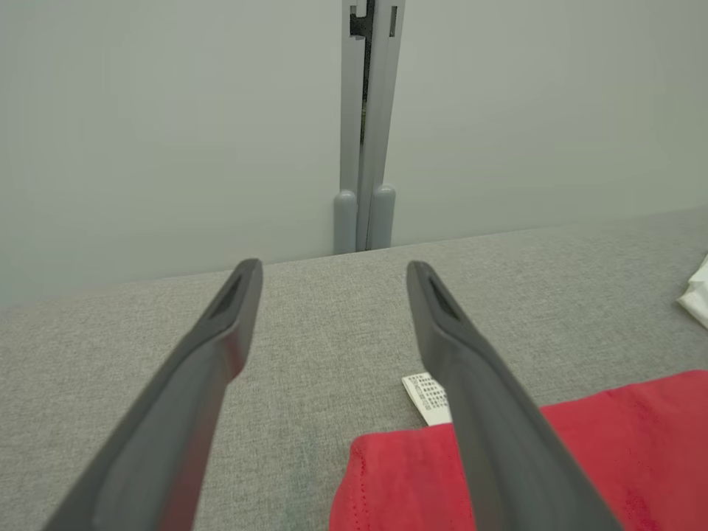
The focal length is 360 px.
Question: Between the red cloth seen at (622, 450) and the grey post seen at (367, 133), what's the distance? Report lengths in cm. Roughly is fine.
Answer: 48 centimeters

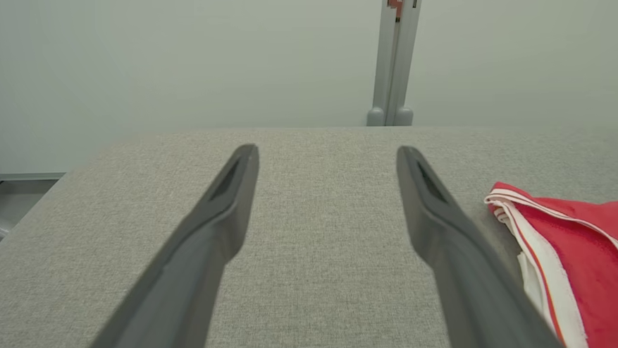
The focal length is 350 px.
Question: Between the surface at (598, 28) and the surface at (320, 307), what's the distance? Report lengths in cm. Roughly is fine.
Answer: 87 centimeters

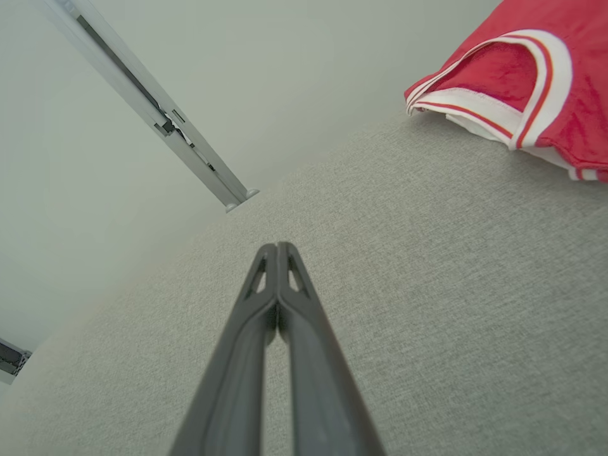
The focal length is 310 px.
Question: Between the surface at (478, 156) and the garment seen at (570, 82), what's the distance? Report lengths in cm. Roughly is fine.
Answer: 7 centimeters

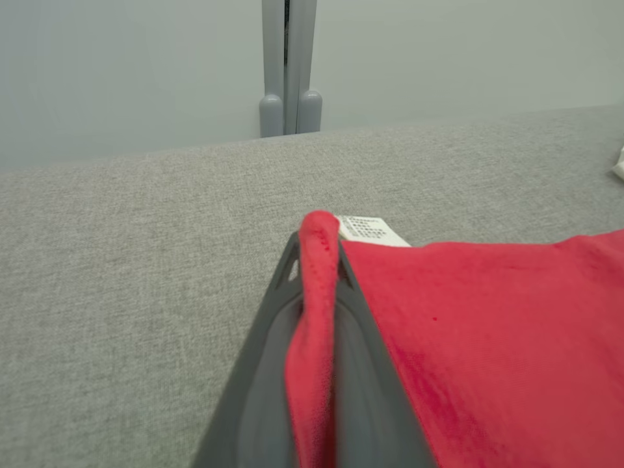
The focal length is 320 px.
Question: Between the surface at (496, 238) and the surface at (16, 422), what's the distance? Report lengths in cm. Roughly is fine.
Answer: 20 centimeters

